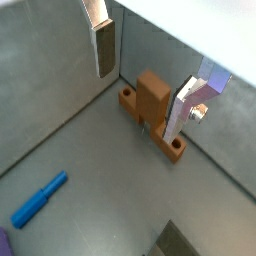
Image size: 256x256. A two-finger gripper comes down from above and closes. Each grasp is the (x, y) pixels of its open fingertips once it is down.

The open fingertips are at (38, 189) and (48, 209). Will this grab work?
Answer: Yes

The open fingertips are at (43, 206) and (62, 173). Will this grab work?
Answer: No

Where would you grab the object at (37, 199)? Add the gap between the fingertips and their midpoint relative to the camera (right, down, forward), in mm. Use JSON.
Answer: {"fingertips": [[42, 180], [43, 223]], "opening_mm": 63, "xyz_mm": [-151, 99, 286]}

